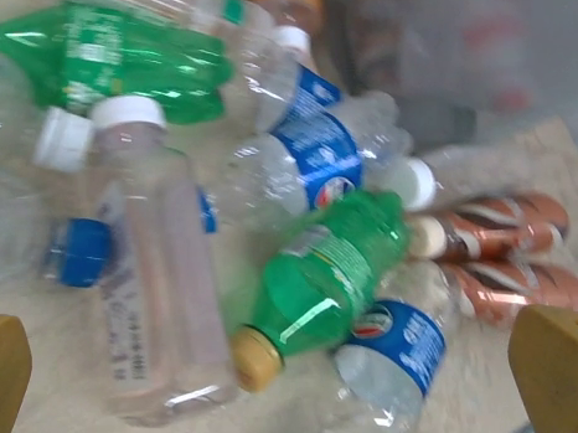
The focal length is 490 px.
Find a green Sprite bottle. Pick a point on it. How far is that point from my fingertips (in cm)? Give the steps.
Where the fingertips would meet: pixel (264, 330), depth ≈ 9.4 cm
Green Sprite bottle: pixel (319, 282), depth ≈ 26.6 cm
Ahead = object depth - fingertip depth = 26.6 - 9.4 = 17.2 cm
Right of the fingertips ≈ 3.2 cm
Down from the fingertips ≈ 3.6 cm
Distance = √(ahead² + right² + down²) = √(17.2² + 3.2² + 3.6²) = 17.9 cm
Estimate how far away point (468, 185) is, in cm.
40.0
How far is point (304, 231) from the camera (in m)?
0.299
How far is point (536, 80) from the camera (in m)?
0.327
